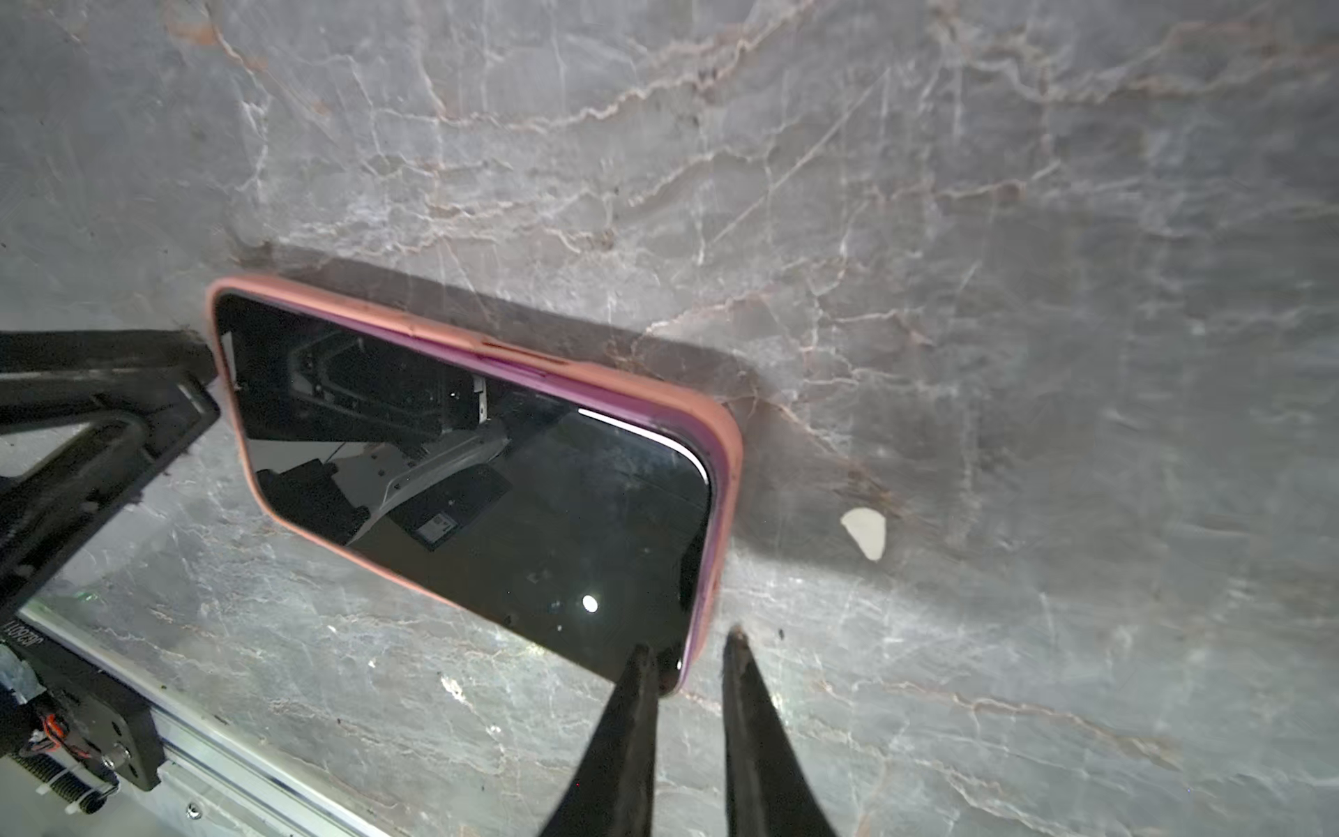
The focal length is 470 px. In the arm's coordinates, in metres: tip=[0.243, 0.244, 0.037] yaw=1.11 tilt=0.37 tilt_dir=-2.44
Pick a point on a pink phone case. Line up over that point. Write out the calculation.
Pink phone case: at (724, 464)
Going straight down, the gripper lands at: (706, 609)
Offset right in the picture ≈ 0.004 m
Offset up in the picture ≈ 0.035 m
Picture right, in the arm's axes = (cos(yaw), sin(yaw)) = (cos(1.11), sin(1.11)) = (0.445, 0.896)
Picture up, in the arm's axes = (-sin(yaw), cos(yaw)) = (-0.896, 0.445)
Move = offset right * picture right + offset up * picture up = 0.004 * (0.445, 0.896) + 0.035 * (-0.896, 0.445) = (-0.030, 0.019) m
New position = tip + move = (0.243, 0.244) + (-0.030, 0.019) = (0.213, 0.263) m
Distance to move = sqrt((-0.030)^2 + 0.019^2) = 0.036 m
Lined up before moving (within 0.02 m)? 0.036 >= 0.02, so no
